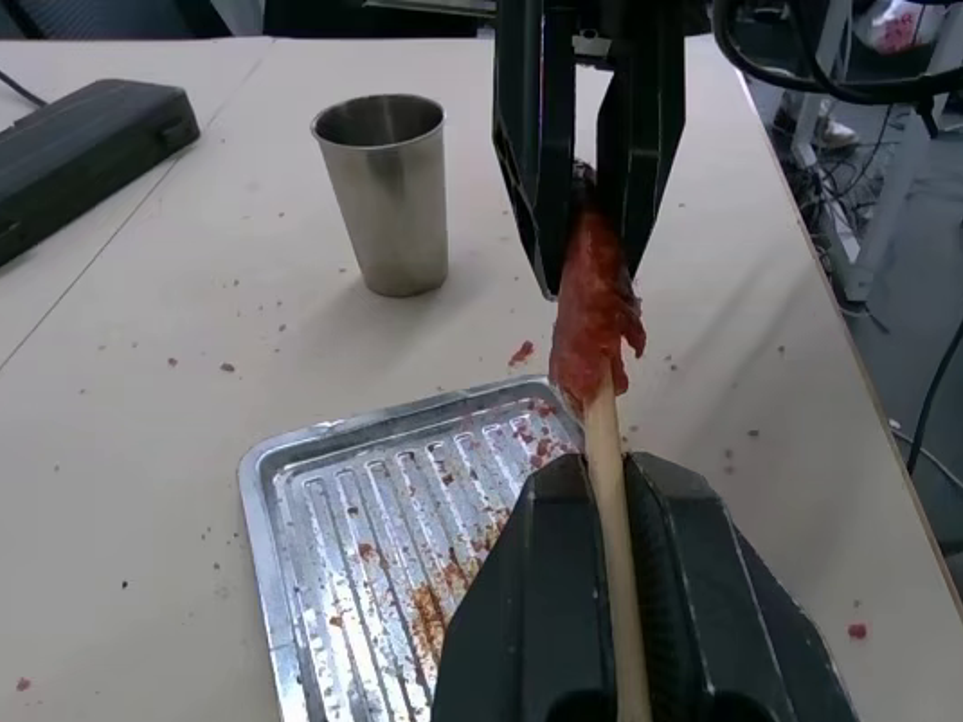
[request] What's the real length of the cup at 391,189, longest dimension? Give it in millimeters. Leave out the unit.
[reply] 95
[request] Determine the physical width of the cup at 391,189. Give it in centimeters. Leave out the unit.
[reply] 5.0
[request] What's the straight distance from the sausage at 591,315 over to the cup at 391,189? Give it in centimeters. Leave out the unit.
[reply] 23.6
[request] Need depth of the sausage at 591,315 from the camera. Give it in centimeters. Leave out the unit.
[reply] 11.8
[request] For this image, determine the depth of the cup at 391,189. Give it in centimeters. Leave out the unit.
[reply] 32.1
